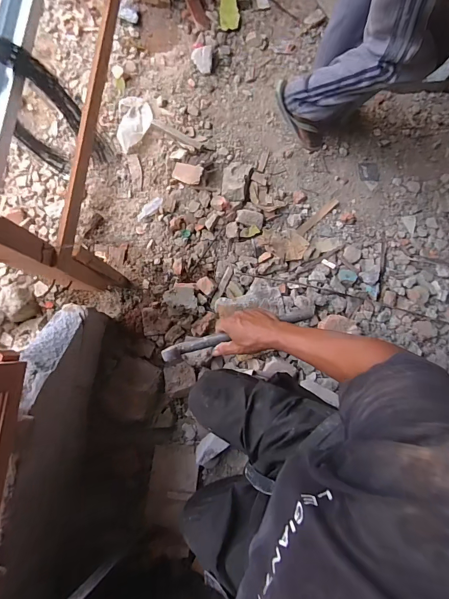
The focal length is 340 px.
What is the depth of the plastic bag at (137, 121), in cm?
123.8
